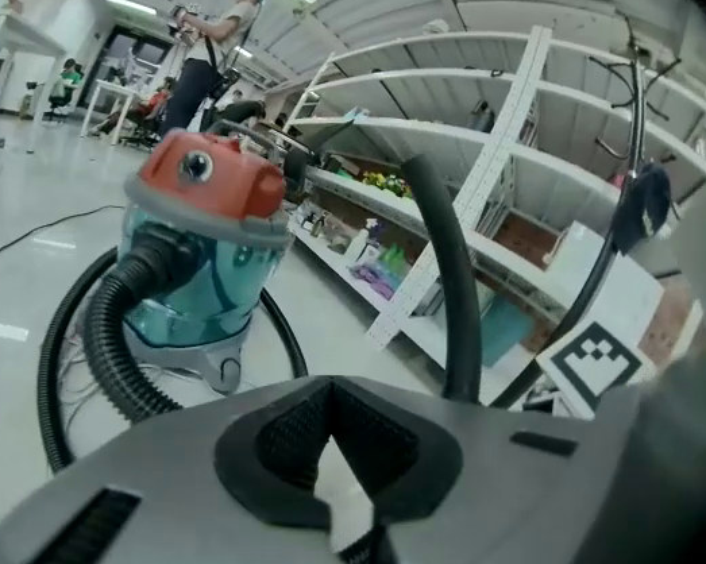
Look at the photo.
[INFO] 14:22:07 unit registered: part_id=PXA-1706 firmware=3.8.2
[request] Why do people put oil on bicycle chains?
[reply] Oil reduces friction and wear and helps keep the chain from rusting.
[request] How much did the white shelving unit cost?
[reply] Can't tell from the photo.
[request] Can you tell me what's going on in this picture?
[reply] A gripper's view of a bright workshop-like room shows a red and teal vacuum cleaner on the floor beside white metal shelves, with several people in the background.
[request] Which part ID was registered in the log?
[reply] The part ID registered was PXA-1706.
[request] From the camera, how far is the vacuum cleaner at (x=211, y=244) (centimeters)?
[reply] 22.3 centimeters.
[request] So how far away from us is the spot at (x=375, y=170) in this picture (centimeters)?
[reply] 175.4 centimeters.
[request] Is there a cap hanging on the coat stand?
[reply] Yes, a dark one.
